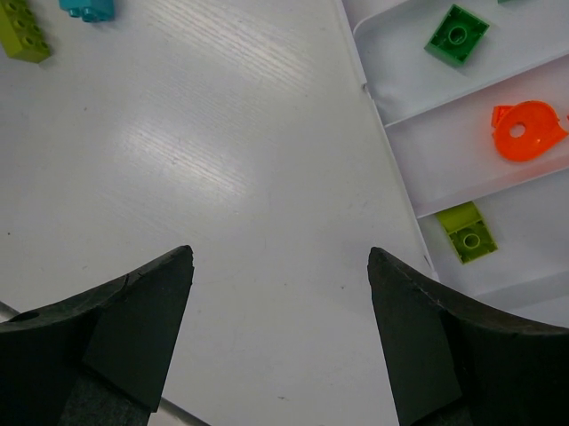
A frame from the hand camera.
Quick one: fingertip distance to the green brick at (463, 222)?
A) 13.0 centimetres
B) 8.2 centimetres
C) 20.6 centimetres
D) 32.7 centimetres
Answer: C
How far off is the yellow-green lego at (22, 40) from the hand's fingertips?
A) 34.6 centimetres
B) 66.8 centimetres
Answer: A
